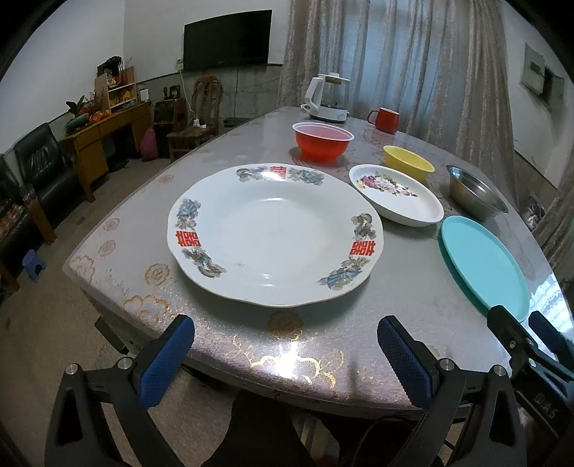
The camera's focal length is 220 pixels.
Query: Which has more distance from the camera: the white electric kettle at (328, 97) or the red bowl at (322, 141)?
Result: The white electric kettle.
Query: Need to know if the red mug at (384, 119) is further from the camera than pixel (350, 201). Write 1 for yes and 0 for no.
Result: 1
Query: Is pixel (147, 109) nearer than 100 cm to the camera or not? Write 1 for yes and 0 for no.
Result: 0
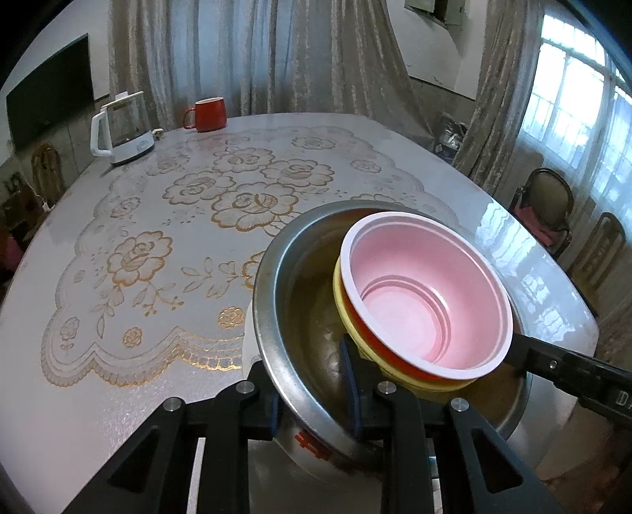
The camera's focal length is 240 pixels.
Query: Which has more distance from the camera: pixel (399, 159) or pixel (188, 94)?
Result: Pixel (188, 94).
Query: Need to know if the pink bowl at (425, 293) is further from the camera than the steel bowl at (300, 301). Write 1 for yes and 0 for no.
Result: 1
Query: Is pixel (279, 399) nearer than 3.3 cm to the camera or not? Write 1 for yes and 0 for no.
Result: 0
